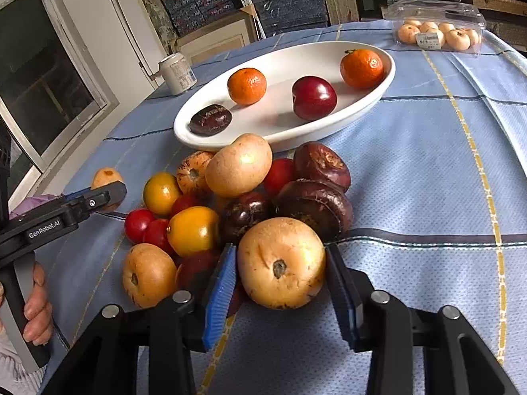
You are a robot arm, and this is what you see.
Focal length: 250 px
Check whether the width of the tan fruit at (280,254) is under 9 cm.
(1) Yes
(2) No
1
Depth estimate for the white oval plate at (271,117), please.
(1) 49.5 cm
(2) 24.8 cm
2
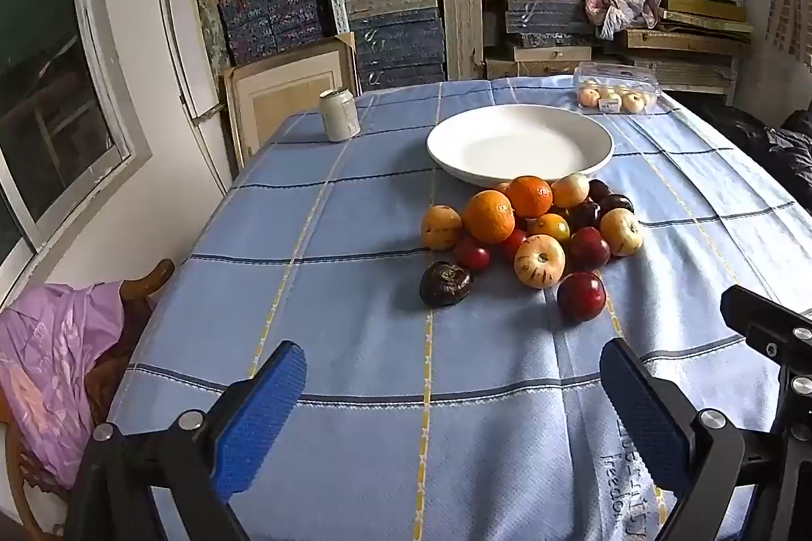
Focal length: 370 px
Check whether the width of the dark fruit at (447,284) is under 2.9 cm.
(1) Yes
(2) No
2
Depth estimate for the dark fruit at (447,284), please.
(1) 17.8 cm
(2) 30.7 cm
2
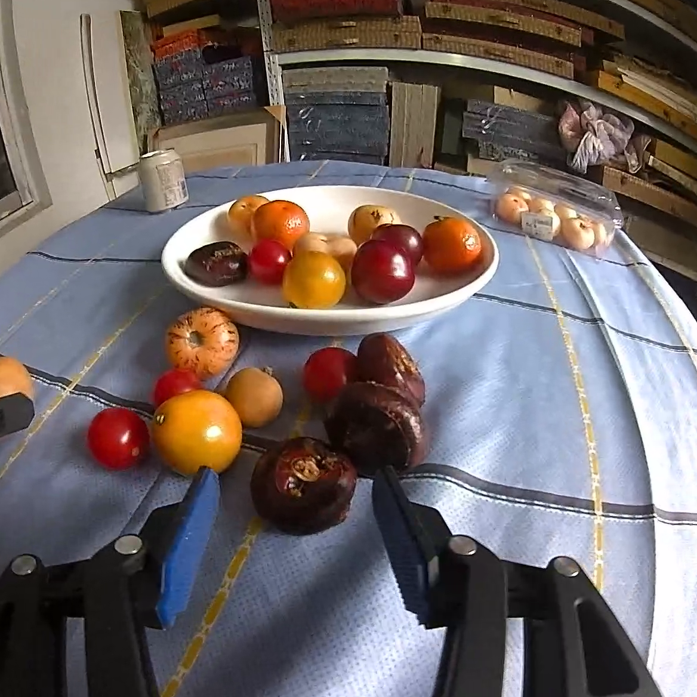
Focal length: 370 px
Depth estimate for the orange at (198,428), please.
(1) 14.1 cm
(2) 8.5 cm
1
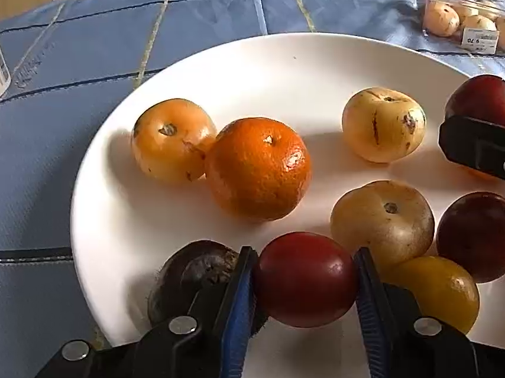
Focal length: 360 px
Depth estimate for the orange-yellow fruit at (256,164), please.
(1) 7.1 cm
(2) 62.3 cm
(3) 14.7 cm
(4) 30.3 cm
3
